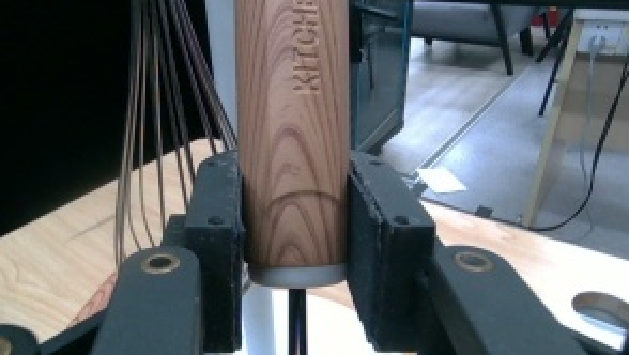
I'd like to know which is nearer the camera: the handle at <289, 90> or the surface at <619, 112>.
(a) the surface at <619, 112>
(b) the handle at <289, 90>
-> (b) the handle at <289, 90>
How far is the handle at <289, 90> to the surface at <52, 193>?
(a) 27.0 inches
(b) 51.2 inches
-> (b) 51.2 inches
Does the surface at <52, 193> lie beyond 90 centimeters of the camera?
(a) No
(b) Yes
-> (b) Yes
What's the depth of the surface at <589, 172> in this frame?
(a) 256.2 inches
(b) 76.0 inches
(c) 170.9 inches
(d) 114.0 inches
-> (b) 76.0 inches
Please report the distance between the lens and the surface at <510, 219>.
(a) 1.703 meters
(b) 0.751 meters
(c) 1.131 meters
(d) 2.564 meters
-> (a) 1.703 meters
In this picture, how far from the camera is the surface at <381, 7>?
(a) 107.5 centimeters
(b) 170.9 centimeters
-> (b) 170.9 centimeters
